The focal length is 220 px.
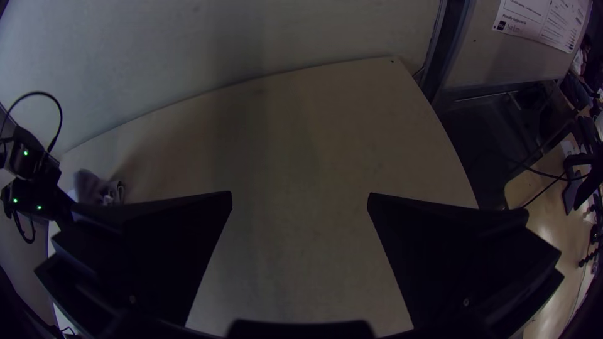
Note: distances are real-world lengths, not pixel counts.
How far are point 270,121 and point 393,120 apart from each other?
0.212 m

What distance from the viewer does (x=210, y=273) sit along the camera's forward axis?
24.9 cm

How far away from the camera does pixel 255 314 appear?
215 mm

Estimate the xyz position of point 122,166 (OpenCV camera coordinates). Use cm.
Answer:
(-40.3, 5.4, 36.6)

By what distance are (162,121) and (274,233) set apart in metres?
0.354

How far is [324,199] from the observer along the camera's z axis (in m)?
0.291

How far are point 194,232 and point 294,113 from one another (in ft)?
1.043

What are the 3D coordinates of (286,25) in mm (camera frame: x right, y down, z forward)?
(-27, -219, 359)

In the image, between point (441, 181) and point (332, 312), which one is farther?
point (441, 181)

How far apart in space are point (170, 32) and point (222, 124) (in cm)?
21.4

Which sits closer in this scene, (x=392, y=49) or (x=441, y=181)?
(x=441, y=181)

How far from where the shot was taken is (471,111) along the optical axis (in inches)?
22.79

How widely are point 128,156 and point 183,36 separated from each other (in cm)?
29.2

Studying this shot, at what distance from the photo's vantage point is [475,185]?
1.393 feet

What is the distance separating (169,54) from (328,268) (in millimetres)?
468

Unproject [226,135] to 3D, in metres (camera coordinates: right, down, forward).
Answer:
(-0.131, -0.013, 0.368)

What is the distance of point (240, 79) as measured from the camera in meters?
0.444

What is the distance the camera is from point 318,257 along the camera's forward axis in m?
0.252

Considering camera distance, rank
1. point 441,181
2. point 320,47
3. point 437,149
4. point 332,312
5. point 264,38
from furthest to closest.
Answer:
point 320,47 → point 264,38 → point 437,149 → point 441,181 → point 332,312

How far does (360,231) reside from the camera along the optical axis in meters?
0.261

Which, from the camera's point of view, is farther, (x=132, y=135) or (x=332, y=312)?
(x=132, y=135)

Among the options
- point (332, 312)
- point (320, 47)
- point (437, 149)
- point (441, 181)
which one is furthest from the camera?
point (320, 47)

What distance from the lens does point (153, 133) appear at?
1.314 feet
